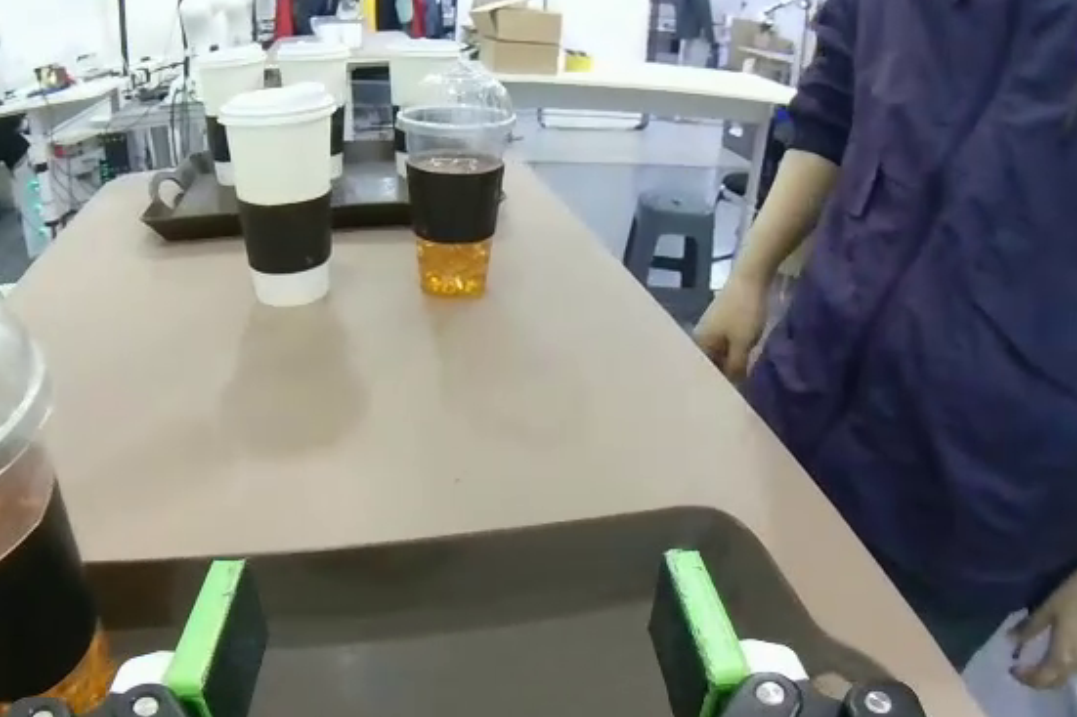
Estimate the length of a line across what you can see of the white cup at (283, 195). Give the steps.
Physical size ≈ 7.1 cm
Endpoints: (237, 195), (329, 195)
Size in the image = 329 − 237 = 92 px
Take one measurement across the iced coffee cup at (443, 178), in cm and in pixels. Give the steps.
Physical size ≈ 7.3 cm
Endpoints: (406, 172), (500, 188)
Size in the image = √((500 − 406)² + (188 − 172)²) = 95 px
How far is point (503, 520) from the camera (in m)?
0.356
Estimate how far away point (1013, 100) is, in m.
0.333
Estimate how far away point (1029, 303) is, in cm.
35.1
